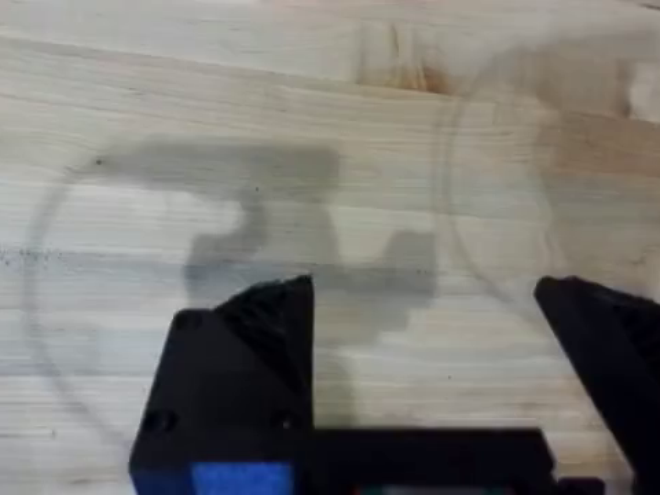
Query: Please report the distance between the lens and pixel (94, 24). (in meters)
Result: ~0.333 meters
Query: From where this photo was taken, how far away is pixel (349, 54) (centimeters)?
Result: ~37.2 centimeters
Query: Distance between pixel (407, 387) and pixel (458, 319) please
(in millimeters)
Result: ~69 millimeters
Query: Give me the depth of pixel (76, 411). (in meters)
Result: ~0.357 meters
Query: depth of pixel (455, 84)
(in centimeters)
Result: ~39.2 centimeters
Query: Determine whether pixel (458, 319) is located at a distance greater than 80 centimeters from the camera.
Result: no
